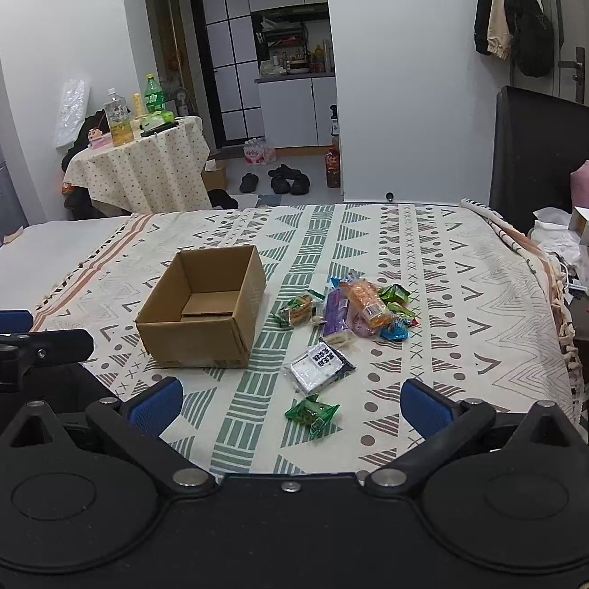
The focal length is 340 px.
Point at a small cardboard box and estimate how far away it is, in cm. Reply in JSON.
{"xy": [199, 287], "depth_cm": 63.8}
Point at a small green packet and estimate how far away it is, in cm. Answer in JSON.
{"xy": [312, 414], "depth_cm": 39.1}
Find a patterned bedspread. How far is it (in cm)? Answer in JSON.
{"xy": [486, 340], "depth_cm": 46.0}
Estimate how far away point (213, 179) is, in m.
2.298
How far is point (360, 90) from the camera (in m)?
1.438
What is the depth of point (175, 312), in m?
0.572
